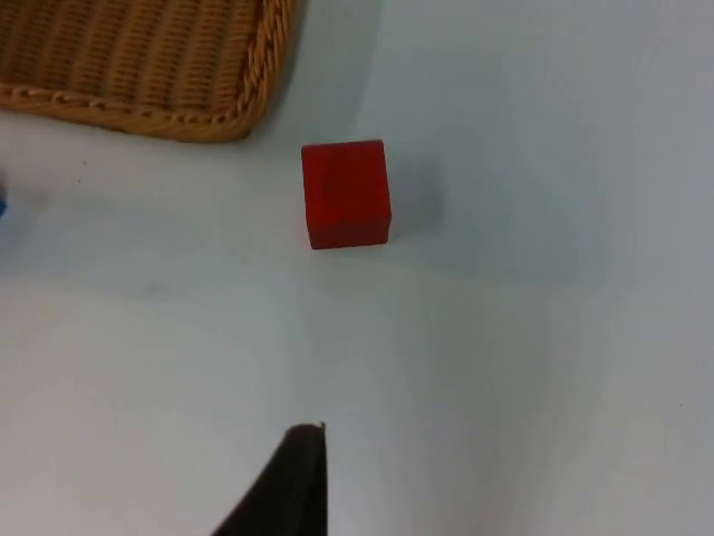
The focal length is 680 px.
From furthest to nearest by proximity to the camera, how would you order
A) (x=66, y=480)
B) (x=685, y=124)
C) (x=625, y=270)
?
(x=685, y=124) > (x=625, y=270) > (x=66, y=480)

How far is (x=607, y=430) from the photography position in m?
0.395

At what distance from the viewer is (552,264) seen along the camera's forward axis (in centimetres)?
42.4

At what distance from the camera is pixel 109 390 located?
15.90 inches

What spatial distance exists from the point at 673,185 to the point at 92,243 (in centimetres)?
37.1

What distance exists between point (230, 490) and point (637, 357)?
0.250 metres

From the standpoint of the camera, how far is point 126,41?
46.0cm

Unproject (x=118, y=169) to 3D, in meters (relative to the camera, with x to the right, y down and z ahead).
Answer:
(-0.154, -0.077, 0.445)

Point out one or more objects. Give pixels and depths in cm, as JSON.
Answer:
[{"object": "basket", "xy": [169, 101], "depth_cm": 44.7}, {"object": "red cube", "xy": [347, 193], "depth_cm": 38.8}]

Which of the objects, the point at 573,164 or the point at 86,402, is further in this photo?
the point at 573,164

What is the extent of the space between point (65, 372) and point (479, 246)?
0.262 m

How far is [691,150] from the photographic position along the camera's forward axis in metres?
0.446

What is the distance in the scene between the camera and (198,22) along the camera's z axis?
18.26 inches

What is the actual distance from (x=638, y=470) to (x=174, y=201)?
0.323 meters

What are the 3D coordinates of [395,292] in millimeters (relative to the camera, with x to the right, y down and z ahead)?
(25, 3, 420)

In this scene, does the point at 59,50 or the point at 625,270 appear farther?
the point at 59,50

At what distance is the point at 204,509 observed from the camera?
38.4cm

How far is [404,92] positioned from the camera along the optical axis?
0.460 metres
